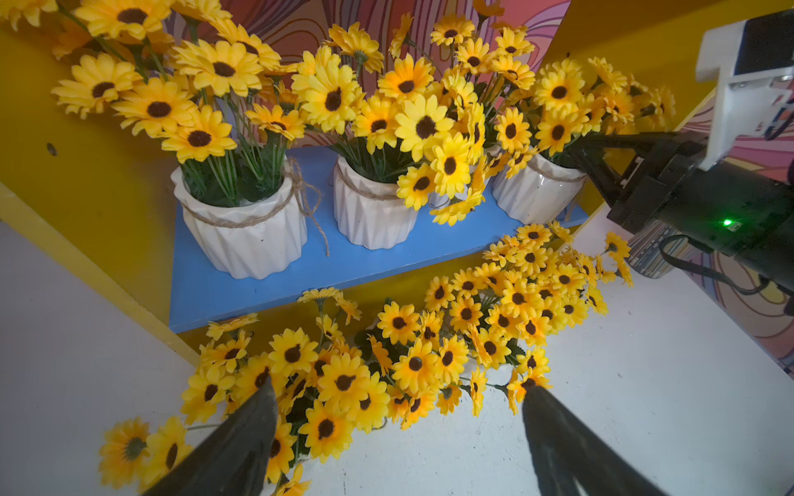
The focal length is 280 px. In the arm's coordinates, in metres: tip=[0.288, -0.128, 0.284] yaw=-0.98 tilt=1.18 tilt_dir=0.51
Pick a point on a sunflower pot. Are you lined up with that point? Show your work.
Sunflower pot: at (536, 193)
Spot straight below the gripper: (351, 465)
Offset right in the image ≈ 0.176 m
Offset up in the image ≈ 0.227 m
Image right, in the arm's axes = (cos(yaw), sin(yaw)) = (cos(-0.98), sin(-0.98)) = (0.557, -0.830)
Image up, in the arm's axes = (-sin(yaw), cos(yaw)) = (0.830, 0.557)
Move = offset right * image right + offset up * image up = 0.176 * (0.557, -0.830) + 0.227 * (0.830, 0.557) = (0.286, -0.020) m
Goal = tip + move = (0.288, -0.128) + (0.286, -0.020) = (0.574, -0.148) m
Length of the move = sqrt(0.286^2 + (-0.020)^2) = 0.287 m
Lined up (within 0.02 m)? 0.287 >= 0.02, so no
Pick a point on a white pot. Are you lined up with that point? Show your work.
White pot: at (376, 222)
Spot straight below the gripper: (351, 465)
Offset right in the image ≈ -0.005 m, ignoring height (the point only appears right of the landing spot because of the viewpoint)
Offset up in the image ≈ 0.159 m
Image right, in the arm's axes = (cos(yaw), sin(yaw)) = (cos(-0.98), sin(-0.98)) = (0.557, -0.830)
Image up, in the arm's axes = (-sin(yaw), cos(yaw)) = (0.830, 0.557)
Move = offset right * image right + offset up * image up = -0.005 * (0.557, -0.830) + 0.159 * (0.830, 0.557) = (0.129, 0.093) m
Goal = tip + move = (0.288, -0.128) + (0.129, 0.093) = (0.417, -0.035) m
Length of the move = sqrt(0.129^2 + 0.093^2) = 0.159 m
Lined up (within 0.02 m)? 0.159 >= 0.02, so no
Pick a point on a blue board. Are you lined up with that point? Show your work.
Blue board: at (208, 295)
Spot straight below the gripper: (351, 465)
Offset right in the image ≈ -0.140 m
Offset up in the image ≈ 0.099 m
Image right, in the arm's axes = (cos(yaw), sin(yaw)) = (cos(-0.98), sin(-0.98)) = (0.557, -0.830)
Image up, in the arm's axes = (-sin(yaw), cos(yaw)) = (0.830, 0.557)
Move = offset right * image right + offset up * image up = -0.140 * (0.557, -0.830) + 0.099 * (0.830, 0.557) = (0.004, 0.171) m
Goal = tip + move = (0.288, -0.128) + (0.004, 0.171) = (0.292, 0.043) m
Length of the move = sqrt(0.004^2 + 0.171^2) = 0.171 m
Lined up (within 0.02 m)? 0.171 >= 0.02, so no
